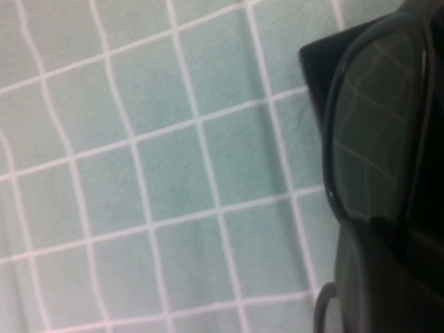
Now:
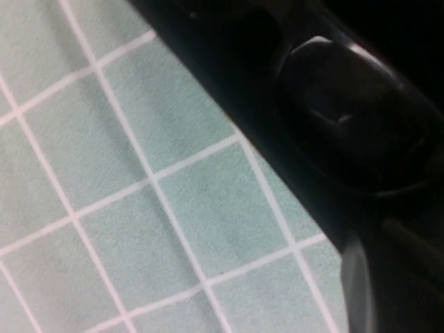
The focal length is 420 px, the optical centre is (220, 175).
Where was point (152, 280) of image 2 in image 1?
out of view
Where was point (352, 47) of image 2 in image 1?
out of view
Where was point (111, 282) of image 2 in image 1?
out of view
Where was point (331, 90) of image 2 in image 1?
out of view
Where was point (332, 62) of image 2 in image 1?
out of view
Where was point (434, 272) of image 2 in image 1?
on the gripper
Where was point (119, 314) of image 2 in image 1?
out of view
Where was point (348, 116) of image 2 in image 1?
out of view
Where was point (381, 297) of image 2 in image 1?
on the gripper
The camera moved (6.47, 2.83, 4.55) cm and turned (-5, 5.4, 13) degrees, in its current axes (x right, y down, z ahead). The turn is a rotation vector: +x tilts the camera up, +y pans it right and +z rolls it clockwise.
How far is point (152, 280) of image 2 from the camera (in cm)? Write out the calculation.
Same point in image 1: out of view, so can't triangulate
Estimated depth ≈ 18.6 cm
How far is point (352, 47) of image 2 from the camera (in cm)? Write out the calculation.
Same point in image 1: out of view, so can't triangulate
Estimated depth ≈ 14.7 cm
